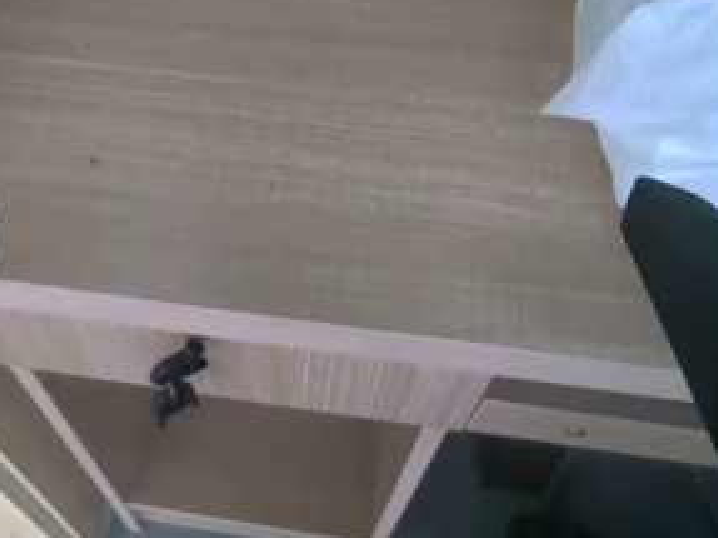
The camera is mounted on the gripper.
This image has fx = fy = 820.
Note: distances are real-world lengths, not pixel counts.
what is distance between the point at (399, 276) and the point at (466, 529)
68.9 cm
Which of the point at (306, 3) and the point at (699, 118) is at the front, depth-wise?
the point at (699, 118)
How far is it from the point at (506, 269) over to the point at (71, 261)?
17.9 cm
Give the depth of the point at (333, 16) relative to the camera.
41.6 cm
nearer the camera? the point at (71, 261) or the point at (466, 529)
the point at (71, 261)
